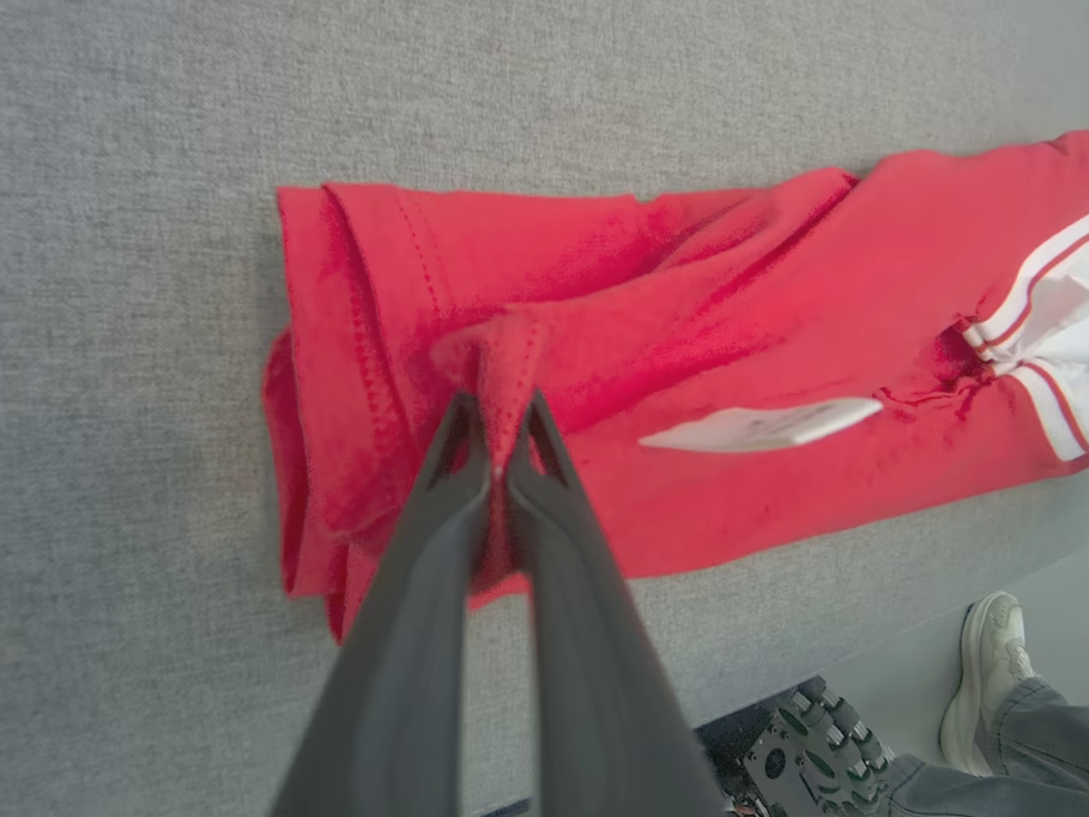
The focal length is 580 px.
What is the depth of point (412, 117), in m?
0.15
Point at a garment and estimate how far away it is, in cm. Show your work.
Position in the image: (797, 294)
Endpoints: (696, 193), (725, 561)
Span in pixels = sqrt((725 - 696)**2 + (561 - 193)**2) = 369 px
Real span ~ 12.5 cm
Depth = focal length * real span / span in pixels = 580 * 12.5 / 369 = 19.6 cm
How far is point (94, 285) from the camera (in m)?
0.12
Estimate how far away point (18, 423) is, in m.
0.12
